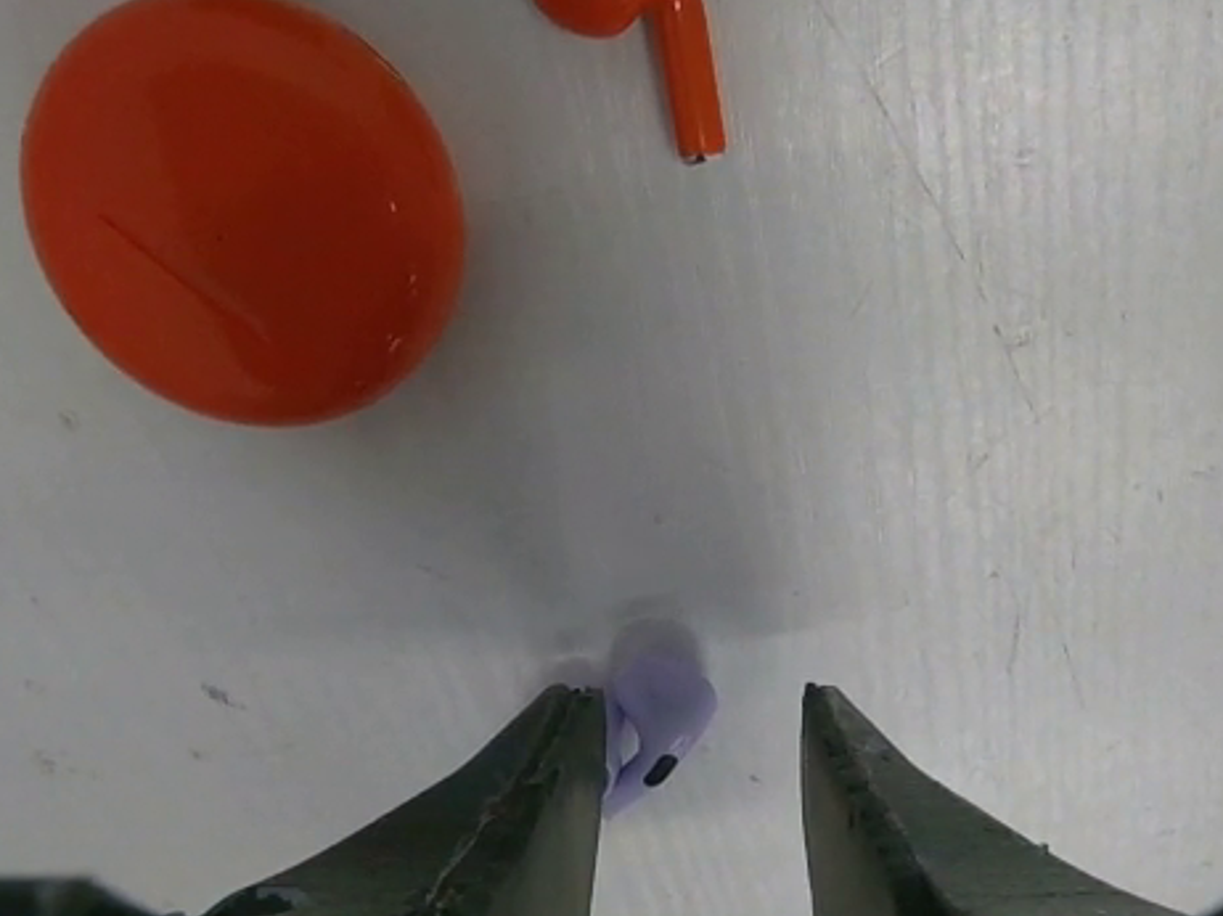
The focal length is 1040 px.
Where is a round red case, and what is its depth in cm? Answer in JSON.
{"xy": [244, 207], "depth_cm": 11.4}
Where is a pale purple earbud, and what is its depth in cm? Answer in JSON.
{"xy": [652, 724], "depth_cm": 16.4}
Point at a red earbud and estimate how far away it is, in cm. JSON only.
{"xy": [631, 17], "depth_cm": 11.7}
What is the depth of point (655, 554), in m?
0.157
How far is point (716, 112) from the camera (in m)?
0.125
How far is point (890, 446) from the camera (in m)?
0.149
